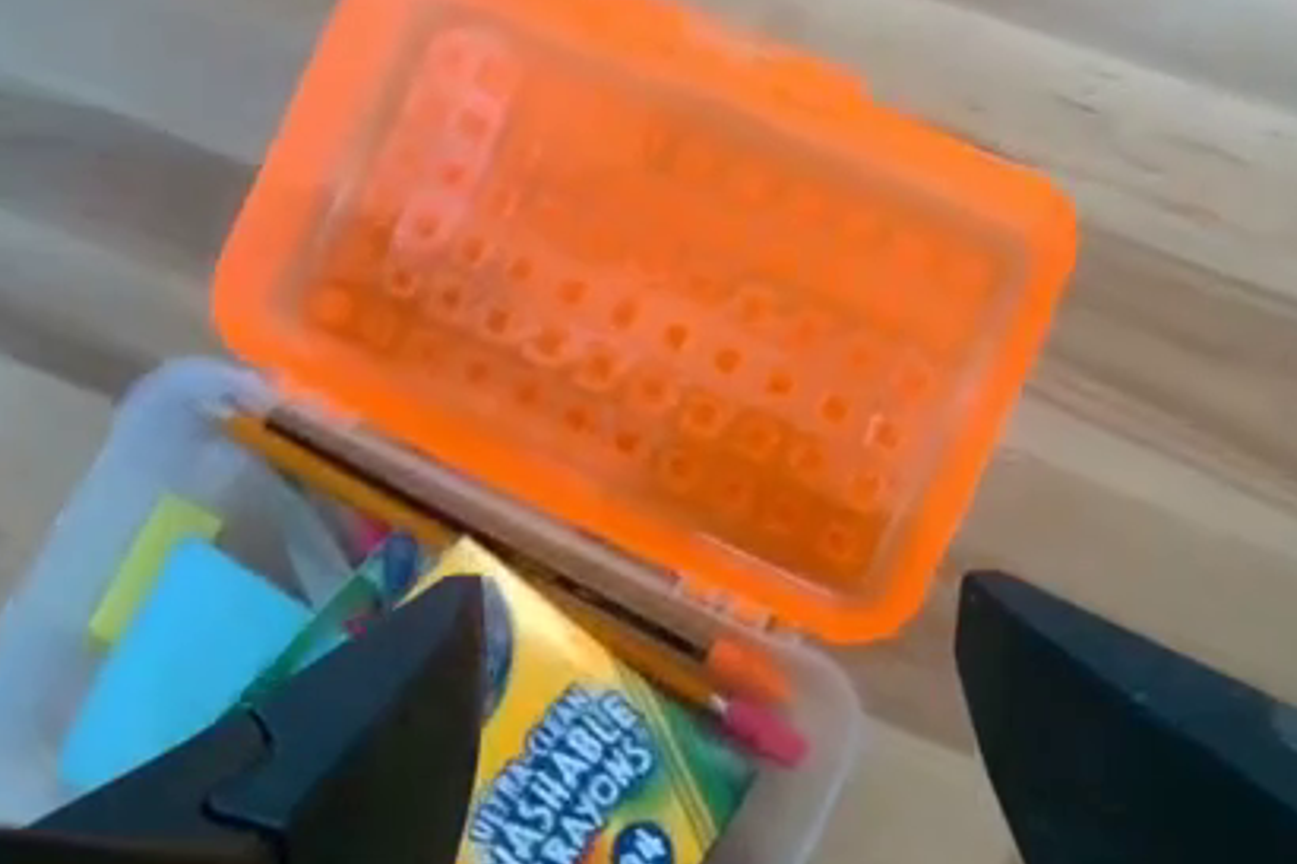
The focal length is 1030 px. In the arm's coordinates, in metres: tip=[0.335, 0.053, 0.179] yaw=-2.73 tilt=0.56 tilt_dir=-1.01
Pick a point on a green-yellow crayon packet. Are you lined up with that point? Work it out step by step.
Green-yellow crayon packet: pixel (570, 786)
Going straight down, the gripper lands at: (738, 633)
Error right in the picture ≈ -0.041 m
Error up in the picture ≈ -0.037 m
Picture right, in the arm's axes = (cos(yaw), sin(yaw)) = (cos(-2.73), sin(-2.73)) = (-0.916, -0.400)
Picture up, in the arm's axes = (-sin(yaw), cos(yaw)) = (0.400, -0.916)
Move = error right × picture right + error up × picture up = -0.041 × (-0.916, -0.400) + (-0.037) × (0.400, -0.916) = (0.023, 0.050) m
New position = tip + move = (0.335, 0.053) + (0.023, 0.050) = (0.358, 0.103) m
Distance to move = √(0.023² + 0.050²) = 0.055 m
Lined up (within 0.02 m)? 0.055 ≥ 0.02, so no
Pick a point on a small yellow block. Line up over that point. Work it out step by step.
Small yellow block: pixel (143, 568)
Going straight down, the gripper lands at: (738, 633)
Error right in the picture ≈ -0.171 m
Error up in the picture ≈ 0.019 m
Picture right, in the arm's axes = (cos(yaw), sin(yaw)) = (cos(-2.73), sin(-2.73)) = (-0.916, -0.400)
Picture up, in the arm's axes = (-sin(yaw), cos(yaw)) = (0.400, -0.916)
Move = error right × picture right + error up × picture up = -0.171 × (-0.916, -0.400) + 0.019 × (0.400, -0.916) = (0.164, 0.051) m
New position = tip + move = (0.335, 0.053) + (0.164, 0.051) = (0.499, 0.104) m
Distance to move = √(0.164² + 0.051²) = 0.172 m
Lined up before moving (within 0.02 m)? 0.172 ≥ 0.02, so no
